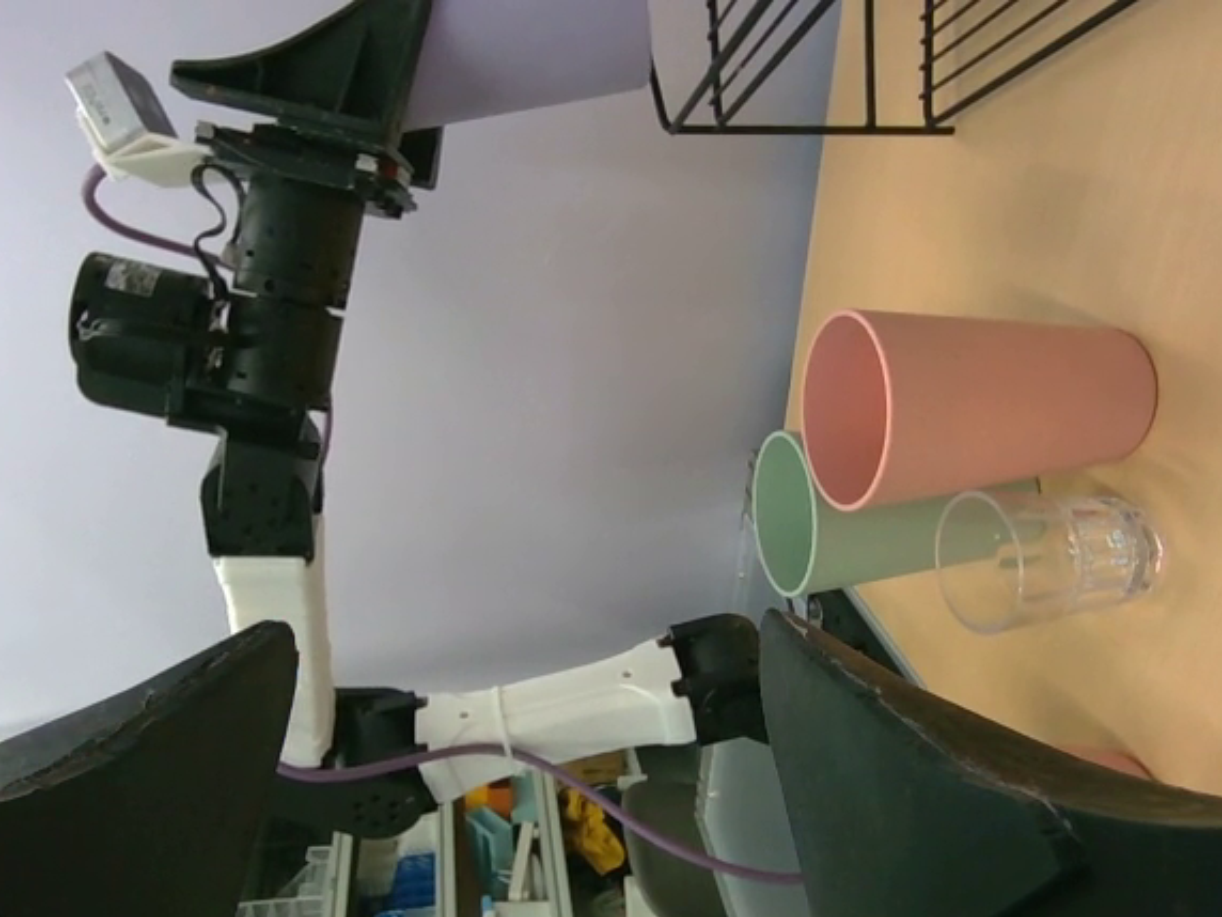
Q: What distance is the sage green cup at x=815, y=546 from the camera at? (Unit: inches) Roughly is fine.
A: 16 in
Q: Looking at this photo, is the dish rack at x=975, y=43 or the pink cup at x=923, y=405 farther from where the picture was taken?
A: the dish rack
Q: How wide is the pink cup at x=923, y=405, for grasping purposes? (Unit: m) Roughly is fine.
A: 0.07 m
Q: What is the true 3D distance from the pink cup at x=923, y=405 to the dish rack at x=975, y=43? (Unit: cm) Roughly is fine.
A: 26 cm
